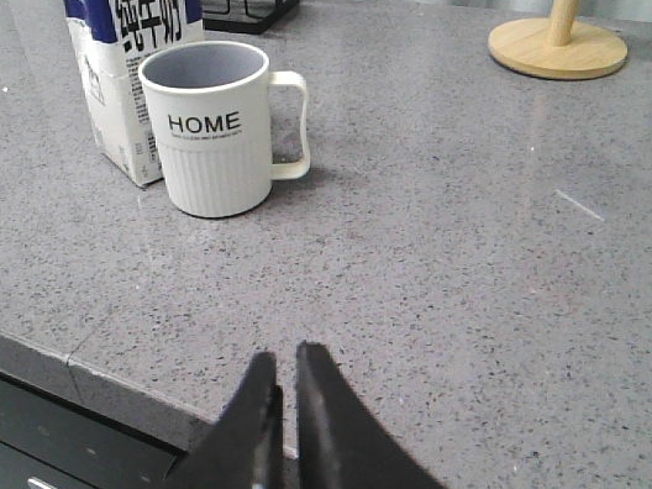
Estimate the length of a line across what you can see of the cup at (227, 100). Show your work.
Actual size ≈ 11.1 cm
Edges: (213, 41), (253, 206)
Apparent size = √((253 - 213)² + (206 - 41)²) = 170 px
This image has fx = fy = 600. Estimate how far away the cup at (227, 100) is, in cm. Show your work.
Distance from the camera = focal length × actual size / apparent size = 600 × 11.1 / 170 = 39.2 cm
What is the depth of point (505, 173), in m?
0.428
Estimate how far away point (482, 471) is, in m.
0.250
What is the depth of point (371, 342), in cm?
31.0
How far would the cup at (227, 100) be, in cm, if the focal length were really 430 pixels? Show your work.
Distance from the camera = focal length × actual size / apparent size = 430 × 11.1 / 170 = 28.1 cm
